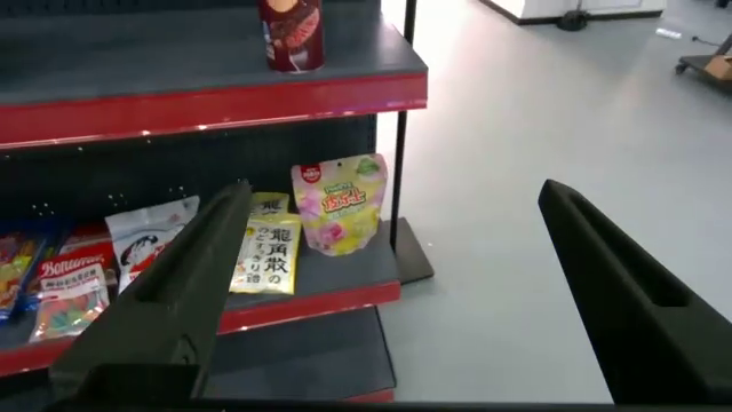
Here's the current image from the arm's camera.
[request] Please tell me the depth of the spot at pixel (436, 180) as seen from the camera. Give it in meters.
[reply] The spot at pixel (436, 180) sits about 1.706 meters away.
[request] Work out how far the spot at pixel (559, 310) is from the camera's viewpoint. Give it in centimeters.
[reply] 128.4 centimeters.
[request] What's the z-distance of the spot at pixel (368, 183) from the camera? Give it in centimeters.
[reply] Roughly 68.7 centimeters from the viewpoint.
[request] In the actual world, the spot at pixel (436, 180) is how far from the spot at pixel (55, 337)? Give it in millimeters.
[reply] 1404 millimeters or so.
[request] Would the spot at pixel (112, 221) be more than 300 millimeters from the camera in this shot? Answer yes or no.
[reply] Yes.
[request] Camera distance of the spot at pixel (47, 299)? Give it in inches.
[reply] It's roughly 25.7 inches from the lens.
